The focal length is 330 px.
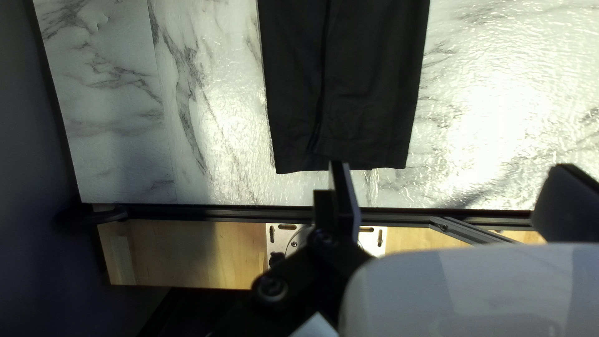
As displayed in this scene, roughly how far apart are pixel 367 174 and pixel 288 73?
17.9 centimetres

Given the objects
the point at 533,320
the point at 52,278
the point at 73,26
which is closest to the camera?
the point at 533,320

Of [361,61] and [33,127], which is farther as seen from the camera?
[33,127]

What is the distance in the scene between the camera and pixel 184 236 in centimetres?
56.3

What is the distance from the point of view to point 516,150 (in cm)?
46.5

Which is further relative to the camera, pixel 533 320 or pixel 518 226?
pixel 518 226

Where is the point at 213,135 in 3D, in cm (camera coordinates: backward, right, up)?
(-49.4, -12.5, 6.1)

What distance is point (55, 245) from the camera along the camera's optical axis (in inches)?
20.92

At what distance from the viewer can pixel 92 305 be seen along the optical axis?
24.14 inches

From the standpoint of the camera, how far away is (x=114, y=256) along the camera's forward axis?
589 millimetres

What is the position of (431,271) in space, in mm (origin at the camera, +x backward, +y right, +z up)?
(-77, 29, -21)

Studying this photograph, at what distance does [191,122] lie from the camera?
0.490 meters

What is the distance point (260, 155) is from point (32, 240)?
0.350 metres

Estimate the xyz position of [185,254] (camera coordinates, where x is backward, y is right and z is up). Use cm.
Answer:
(-57.5, -19.3, -12.8)

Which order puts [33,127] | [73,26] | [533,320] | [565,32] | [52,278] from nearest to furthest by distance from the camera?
[533,320], [565,32], [73,26], [33,127], [52,278]

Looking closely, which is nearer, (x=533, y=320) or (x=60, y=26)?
(x=533, y=320)

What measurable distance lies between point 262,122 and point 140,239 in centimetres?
29.5

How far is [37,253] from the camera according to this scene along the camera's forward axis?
1.644ft

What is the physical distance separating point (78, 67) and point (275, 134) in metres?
0.289

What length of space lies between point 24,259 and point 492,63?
684mm

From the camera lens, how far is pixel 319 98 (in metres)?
0.457

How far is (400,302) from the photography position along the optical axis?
0.236 ft

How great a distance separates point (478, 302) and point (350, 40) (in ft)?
1.355
